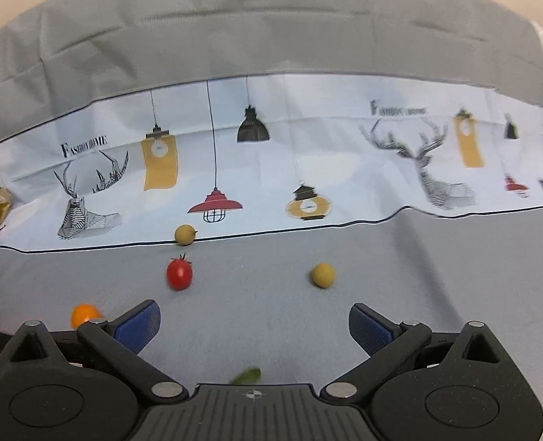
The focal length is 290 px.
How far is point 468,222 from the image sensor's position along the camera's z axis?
391 millimetres

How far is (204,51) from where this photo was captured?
1.461ft

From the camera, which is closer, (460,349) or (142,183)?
(460,349)

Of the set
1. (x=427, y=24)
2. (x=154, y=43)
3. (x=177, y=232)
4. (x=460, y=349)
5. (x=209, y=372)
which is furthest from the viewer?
(x=427, y=24)

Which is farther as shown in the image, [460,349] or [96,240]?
[96,240]

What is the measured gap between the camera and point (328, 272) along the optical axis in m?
0.316

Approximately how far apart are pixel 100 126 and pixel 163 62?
0.158m

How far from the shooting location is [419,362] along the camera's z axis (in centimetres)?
7.6

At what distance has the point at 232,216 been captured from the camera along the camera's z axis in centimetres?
42.4

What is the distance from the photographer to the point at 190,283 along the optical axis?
1.057 feet

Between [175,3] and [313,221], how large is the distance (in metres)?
0.444

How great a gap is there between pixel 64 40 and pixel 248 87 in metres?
0.372

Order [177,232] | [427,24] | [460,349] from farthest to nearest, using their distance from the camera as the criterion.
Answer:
[427,24] → [177,232] → [460,349]

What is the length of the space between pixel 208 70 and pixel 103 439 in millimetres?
526

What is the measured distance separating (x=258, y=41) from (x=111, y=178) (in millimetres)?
363

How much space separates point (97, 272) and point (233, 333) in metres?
0.211

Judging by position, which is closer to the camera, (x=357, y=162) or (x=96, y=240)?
(x=96, y=240)

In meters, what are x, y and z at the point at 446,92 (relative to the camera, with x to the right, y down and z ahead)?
(0.378, -0.278, 0.512)

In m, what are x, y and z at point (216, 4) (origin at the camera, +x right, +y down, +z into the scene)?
(-0.091, -0.386, 0.417)

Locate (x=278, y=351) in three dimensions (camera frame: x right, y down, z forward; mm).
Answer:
(7, 122, 258)

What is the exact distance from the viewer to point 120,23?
38.5 cm

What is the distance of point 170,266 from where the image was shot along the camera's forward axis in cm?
32.1

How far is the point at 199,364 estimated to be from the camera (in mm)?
246
